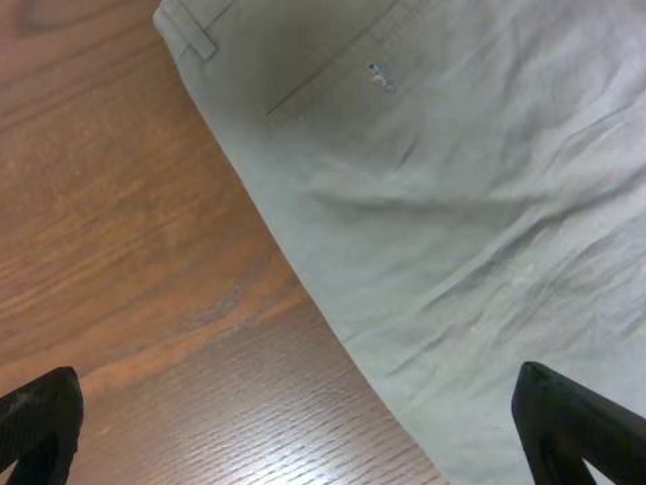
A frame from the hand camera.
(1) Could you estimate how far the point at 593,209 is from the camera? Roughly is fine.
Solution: 0.25 m.
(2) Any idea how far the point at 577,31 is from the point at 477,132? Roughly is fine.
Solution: 0.08 m.
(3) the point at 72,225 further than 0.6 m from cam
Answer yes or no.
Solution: No.
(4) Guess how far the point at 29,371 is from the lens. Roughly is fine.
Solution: 0.27 m.
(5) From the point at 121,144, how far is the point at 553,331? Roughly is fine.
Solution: 0.29 m.
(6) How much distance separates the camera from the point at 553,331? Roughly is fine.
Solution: 0.25 m.
